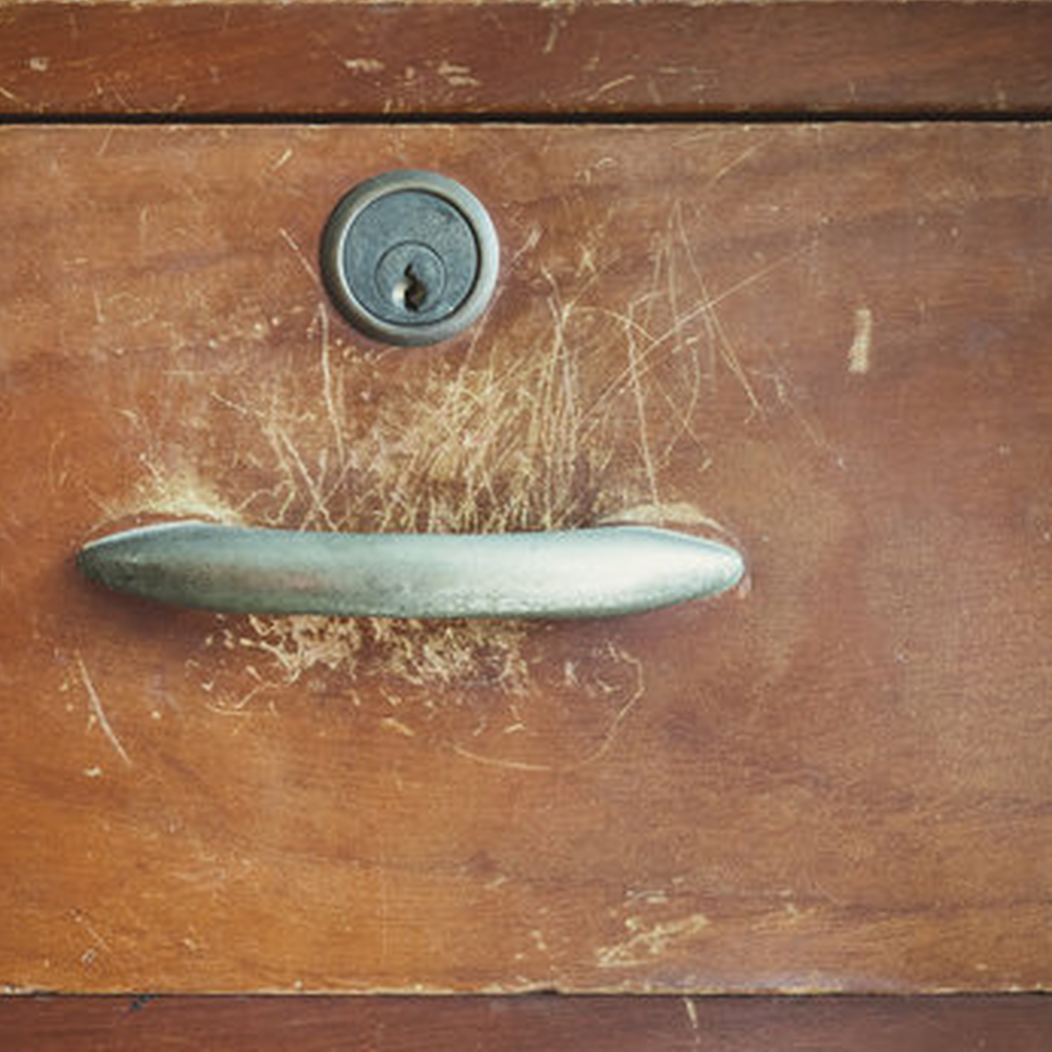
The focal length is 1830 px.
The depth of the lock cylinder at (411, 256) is 30.5 cm.
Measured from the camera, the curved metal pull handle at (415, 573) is 29.5 cm away.
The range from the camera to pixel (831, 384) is 31.1 cm.
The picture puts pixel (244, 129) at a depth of 30.5 cm.
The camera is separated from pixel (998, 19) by 30.0 cm.
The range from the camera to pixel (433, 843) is 31.8 cm.
